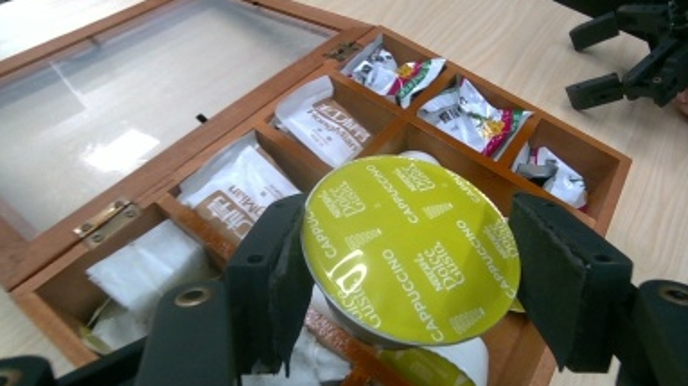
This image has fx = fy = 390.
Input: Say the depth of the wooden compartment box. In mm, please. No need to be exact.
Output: 164
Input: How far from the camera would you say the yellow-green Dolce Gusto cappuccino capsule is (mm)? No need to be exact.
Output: 91
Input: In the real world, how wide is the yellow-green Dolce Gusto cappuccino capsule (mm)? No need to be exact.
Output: 50
